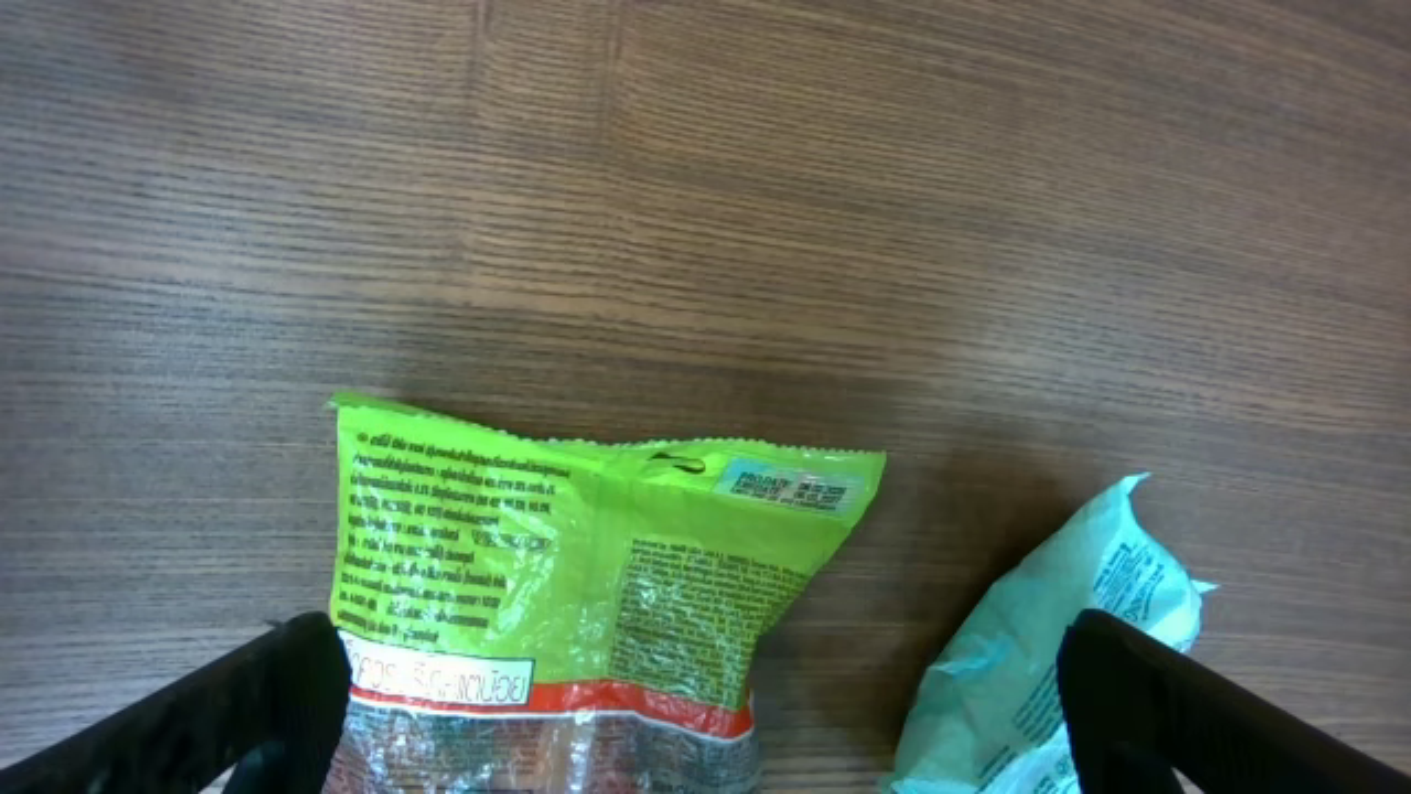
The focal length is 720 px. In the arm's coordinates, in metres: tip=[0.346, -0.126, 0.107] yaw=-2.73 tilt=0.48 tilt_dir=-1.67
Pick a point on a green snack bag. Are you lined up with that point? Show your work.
Green snack bag: pixel (569, 574)
Going straight down, the gripper lands at: (616, 516)
Error right in the picture ≈ -0.012 m
Error up in the picture ≈ -0.014 m
Picture right, in the arm's axes = (cos(yaw), sin(yaw)) = (cos(-2.73), sin(-2.73)) = (-0.916, -0.400)
Picture up, in the arm's axes = (-sin(yaw), cos(yaw)) = (0.400, -0.916)
Move = error right · picture right + error up · picture up = -0.012 · (-0.916, -0.400) + (-0.014) · (0.400, -0.916) = (0.005, 0.018) m
Goal = tip + move = (0.346, -0.126) + (0.005, 0.018) = (0.351, -0.108) m
Length of the move = √(0.005² + 0.018²) = 0.019 m
Lined up (within 0.02 m)? 0.019 < 0.02, so yes
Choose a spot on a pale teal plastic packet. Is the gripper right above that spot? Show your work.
Pale teal plastic packet: pixel (986, 735)
Going straight down, the gripper lands at: (616, 516)
Error right in the picture ≈ 0.112 m
Error up in the picture ≈ -0.072 m
Picture right, in the arm's axes = (cos(yaw), sin(yaw)) = (cos(-2.73), sin(-2.73)) = (-0.916, -0.400)
Picture up, in the arm's axes = (-sin(yaw), cos(yaw)) = (0.400, -0.916)
Move = error right · picture right + error up · picture up = 0.112 · (-0.916, -0.400) + (-0.072) · (0.400, -0.916) = (-0.131, 0.021) m
Goal = tip + move = (0.346, -0.126) + (-0.131, 0.021) = (0.215, -0.105) m
Length of the move = √((-0.131)² + 0.021²) = 0.133 m
Lined up (within 0.02 m)? 0.133 ≥ 0.02, so no
